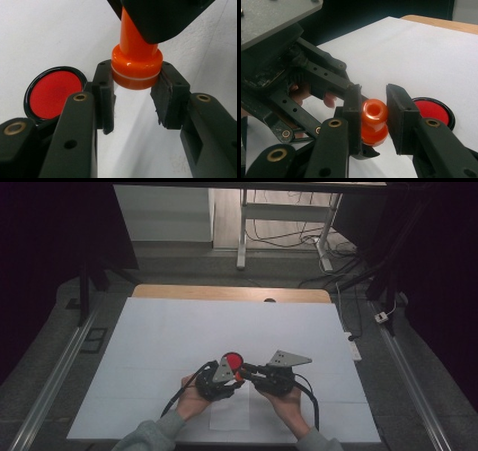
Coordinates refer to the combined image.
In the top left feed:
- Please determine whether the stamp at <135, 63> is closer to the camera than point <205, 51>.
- yes
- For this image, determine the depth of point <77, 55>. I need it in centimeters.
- approx. 20.6 cm
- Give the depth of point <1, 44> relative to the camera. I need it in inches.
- approx. 9.3 in
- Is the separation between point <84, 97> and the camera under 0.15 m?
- yes
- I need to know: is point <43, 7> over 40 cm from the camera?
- no
